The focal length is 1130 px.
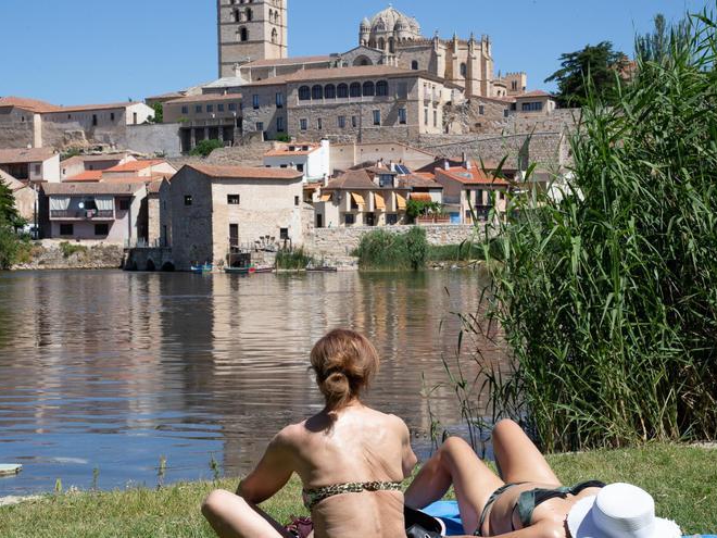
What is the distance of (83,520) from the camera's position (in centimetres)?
545

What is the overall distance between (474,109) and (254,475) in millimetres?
76742

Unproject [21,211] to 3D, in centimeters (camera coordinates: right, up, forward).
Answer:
(-1976, 337, 6582)

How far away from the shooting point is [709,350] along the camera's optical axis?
24.3 feet

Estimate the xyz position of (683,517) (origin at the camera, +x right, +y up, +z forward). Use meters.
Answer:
(1.43, -1.09, 4.98)

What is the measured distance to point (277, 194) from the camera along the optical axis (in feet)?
175

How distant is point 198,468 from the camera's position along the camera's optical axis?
8.60 m

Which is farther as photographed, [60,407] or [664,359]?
[60,407]

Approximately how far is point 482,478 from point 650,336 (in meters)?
3.42

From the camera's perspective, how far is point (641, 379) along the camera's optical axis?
751cm

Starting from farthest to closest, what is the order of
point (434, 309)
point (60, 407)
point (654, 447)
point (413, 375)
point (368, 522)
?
point (434, 309) → point (413, 375) → point (60, 407) → point (654, 447) → point (368, 522)

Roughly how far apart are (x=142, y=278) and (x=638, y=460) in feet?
135

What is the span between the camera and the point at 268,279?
44409 mm

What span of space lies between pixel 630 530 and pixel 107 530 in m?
2.71

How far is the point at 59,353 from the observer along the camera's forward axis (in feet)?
59.9

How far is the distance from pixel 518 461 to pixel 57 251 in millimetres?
55728

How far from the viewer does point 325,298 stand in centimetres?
3221

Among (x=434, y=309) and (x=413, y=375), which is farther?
(x=434, y=309)

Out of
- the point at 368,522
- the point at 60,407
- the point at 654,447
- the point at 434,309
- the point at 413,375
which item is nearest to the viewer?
the point at 368,522

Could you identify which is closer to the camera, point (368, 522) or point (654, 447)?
point (368, 522)

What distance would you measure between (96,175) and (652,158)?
201 feet

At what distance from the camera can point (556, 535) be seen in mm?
3658

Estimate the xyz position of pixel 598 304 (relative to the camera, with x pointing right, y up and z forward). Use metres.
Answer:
(1.58, -0.24, 7.47)
